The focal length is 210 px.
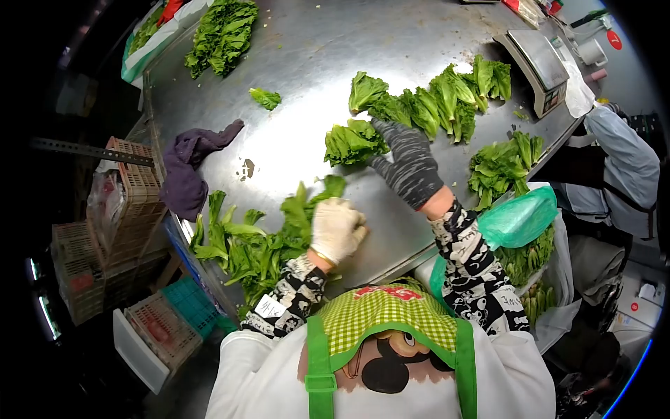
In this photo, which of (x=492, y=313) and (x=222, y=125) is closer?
(x=492, y=313)

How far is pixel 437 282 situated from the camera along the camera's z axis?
15.05 inches

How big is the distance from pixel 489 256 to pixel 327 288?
1.149ft

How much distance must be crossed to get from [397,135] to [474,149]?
1.010 feet

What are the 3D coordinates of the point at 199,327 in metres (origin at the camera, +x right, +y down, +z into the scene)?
(-0.915, 0.713, 0.949)

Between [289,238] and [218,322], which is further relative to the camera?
[218,322]

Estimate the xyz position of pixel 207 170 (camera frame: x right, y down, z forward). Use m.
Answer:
(-0.355, -0.106, 0.454)

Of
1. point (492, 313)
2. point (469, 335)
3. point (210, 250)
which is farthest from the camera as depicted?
point (210, 250)

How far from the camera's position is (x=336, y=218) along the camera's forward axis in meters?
0.391

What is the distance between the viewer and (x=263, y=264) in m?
0.433

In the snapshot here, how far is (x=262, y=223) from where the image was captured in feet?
1.534

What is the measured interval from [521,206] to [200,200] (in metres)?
0.773

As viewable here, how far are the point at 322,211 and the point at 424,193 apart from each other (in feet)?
0.646

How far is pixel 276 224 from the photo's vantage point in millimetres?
464

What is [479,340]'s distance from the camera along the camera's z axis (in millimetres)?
198

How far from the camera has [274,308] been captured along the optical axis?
33.4cm

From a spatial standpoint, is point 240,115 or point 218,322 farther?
point 218,322

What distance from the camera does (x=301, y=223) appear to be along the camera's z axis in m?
0.442

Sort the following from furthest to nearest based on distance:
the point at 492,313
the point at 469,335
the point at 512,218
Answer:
the point at 512,218 > the point at 492,313 > the point at 469,335

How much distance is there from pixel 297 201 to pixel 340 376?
0.340 m

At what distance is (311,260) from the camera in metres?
0.372

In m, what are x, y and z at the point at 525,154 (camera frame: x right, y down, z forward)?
(0.506, -0.163, 0.432)

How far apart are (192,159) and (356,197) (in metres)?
0.414
